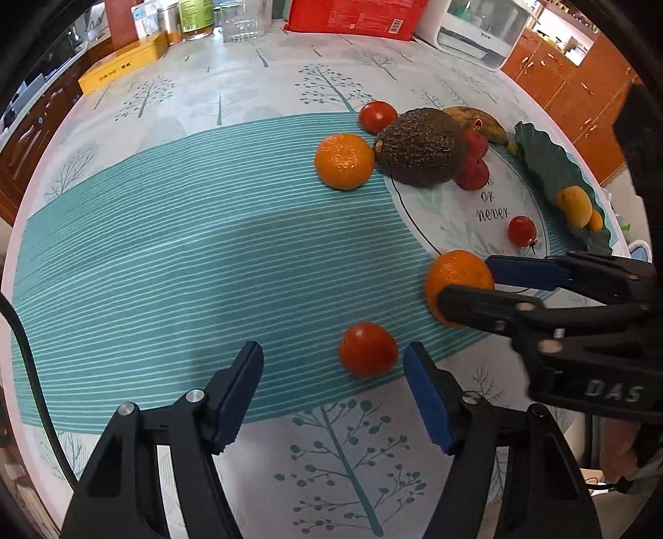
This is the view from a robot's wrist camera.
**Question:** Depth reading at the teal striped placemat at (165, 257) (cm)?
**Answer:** 14.1 centimeters

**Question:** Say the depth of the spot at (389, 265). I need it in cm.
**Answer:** 16.1 centimeters

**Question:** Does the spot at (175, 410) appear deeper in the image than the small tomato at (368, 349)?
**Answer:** No

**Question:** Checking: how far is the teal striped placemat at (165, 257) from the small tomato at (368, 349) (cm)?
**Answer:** 13.6 centimeters

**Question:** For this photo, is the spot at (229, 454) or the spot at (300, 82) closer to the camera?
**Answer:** The spot at (229, 454)

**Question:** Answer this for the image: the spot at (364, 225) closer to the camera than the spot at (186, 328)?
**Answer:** No

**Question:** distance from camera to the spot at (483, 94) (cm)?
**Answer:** 31.0 centimeters

